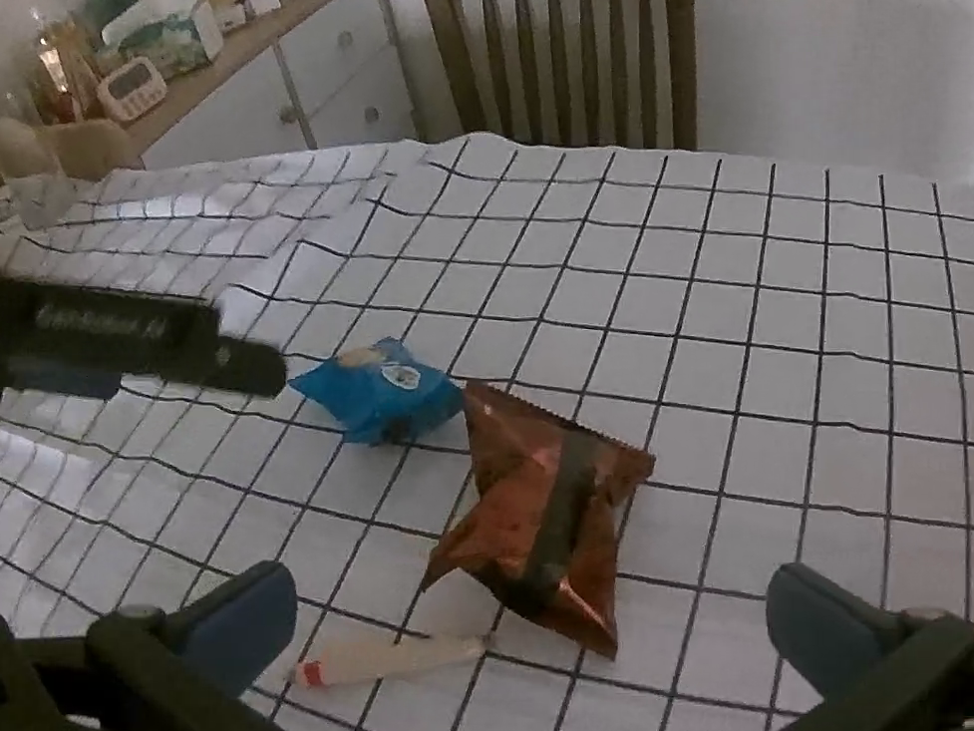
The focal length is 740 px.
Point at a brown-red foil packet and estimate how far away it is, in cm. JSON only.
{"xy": [546, 523], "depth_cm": 26.6}
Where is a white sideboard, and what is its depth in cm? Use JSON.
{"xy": [252, 57], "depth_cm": 81.7}
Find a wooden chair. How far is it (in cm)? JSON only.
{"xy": [566, 37], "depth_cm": 103.6}
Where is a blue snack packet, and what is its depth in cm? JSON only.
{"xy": [379, 401], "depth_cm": 34.0}
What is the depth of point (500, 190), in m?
0.51
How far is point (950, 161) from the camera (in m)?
1.01
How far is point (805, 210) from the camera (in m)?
0.44
